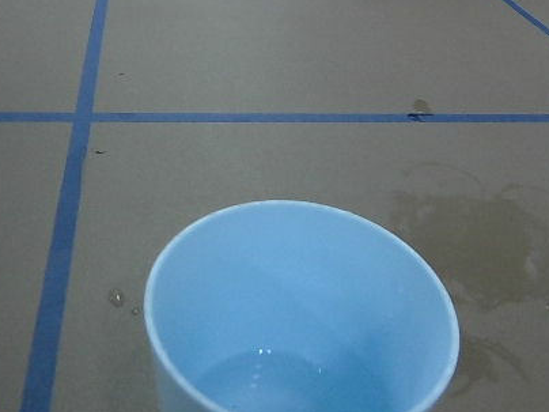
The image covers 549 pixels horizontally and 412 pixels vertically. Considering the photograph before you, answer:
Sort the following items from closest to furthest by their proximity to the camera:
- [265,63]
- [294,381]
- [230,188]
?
[294,381]
[230,188]
[265,63]

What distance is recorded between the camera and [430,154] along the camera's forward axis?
38.0 centimetres

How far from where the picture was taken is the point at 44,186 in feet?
1.040

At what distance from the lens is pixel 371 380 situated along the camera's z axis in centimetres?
20.0

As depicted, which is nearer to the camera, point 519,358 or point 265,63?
point 519,358

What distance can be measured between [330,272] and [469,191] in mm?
184

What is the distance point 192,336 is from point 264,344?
0.107ft

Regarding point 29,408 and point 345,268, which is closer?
point 345,268

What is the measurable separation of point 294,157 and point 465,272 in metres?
0.116

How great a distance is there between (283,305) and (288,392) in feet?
0.109

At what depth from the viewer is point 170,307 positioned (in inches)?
6.90

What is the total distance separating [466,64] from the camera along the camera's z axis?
49.2 cm

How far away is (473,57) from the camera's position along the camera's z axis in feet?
1.650

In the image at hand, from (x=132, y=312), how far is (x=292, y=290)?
8.7cm

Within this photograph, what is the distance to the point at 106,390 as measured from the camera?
23.1 cm

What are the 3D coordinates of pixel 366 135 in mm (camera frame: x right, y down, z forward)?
(57, -44, 389)

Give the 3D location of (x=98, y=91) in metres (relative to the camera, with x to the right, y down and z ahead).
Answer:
(-0.113, -0.073, 0.397)

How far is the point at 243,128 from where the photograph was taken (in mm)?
382

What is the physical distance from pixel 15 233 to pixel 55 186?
0.123ft

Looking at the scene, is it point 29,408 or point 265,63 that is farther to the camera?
point 265,63

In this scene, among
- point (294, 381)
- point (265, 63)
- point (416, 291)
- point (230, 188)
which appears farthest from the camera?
point (265, 63)

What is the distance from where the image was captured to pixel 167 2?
53.0 cm

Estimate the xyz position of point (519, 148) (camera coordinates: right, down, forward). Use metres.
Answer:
(0.155, -0.036, 0.398)
